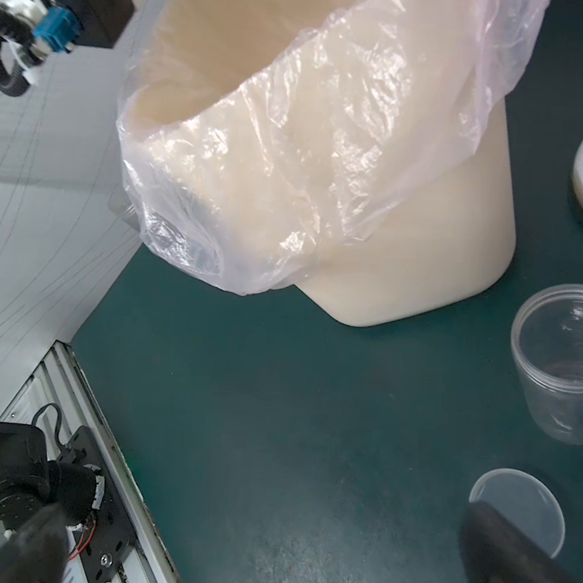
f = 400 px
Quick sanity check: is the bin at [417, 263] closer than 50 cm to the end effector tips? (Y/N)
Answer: Y.
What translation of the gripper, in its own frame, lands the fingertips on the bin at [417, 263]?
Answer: 11.3 cm to the right, 2.1 cm down, 21.5 cm forward.
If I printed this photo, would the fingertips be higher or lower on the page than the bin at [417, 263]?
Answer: Lower.
